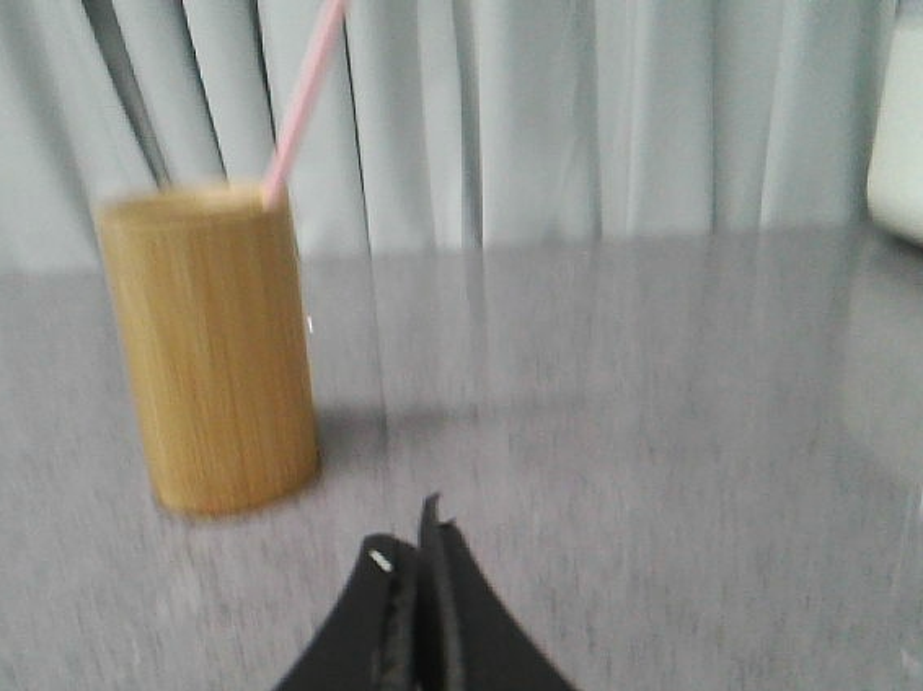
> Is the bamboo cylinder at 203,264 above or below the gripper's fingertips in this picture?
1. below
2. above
2.
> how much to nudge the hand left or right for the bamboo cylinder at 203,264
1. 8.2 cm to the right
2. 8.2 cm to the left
2.
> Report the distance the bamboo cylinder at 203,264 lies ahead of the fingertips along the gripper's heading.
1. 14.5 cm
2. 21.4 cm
2.
